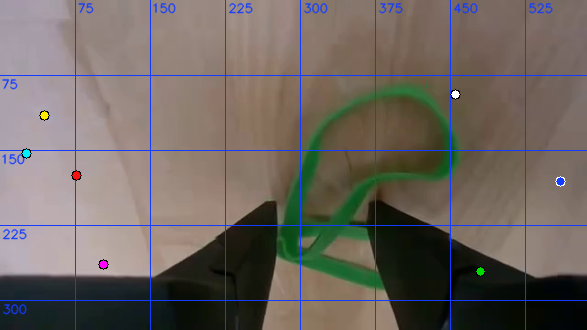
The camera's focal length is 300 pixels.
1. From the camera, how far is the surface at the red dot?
11.3 centimeters
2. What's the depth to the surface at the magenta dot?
13.9 centimeters
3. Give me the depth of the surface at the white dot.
7.9 centimeters
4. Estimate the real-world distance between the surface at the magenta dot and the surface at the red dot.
5.1 centimeters
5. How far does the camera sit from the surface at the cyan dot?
11.1 centimeters
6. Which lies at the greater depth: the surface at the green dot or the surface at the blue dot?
the surface at the blue dot
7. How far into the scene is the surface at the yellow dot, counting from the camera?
10.2 centimeters
